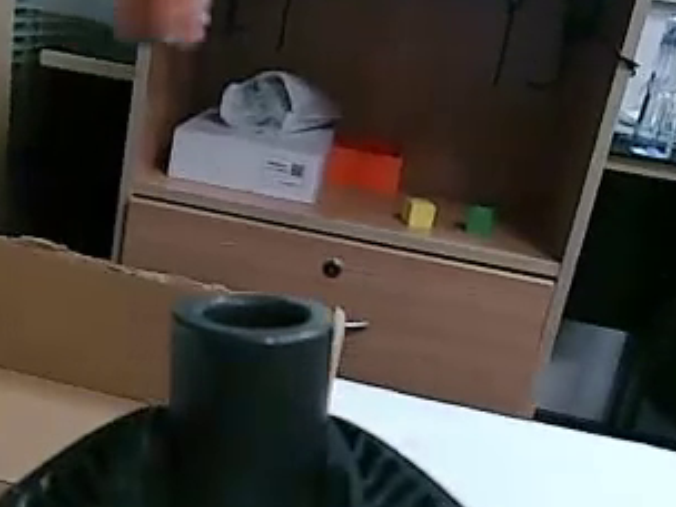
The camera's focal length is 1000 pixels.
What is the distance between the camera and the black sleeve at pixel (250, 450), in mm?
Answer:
approx. 115 mm
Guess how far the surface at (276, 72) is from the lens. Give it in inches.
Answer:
approx. 50.7 in
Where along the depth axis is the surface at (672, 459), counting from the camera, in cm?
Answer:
approx. 41.3 cm
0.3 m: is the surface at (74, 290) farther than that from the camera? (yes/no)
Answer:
yes
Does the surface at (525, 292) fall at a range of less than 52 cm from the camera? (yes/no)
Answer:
no
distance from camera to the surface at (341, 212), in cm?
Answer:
approx. 122.6 cm
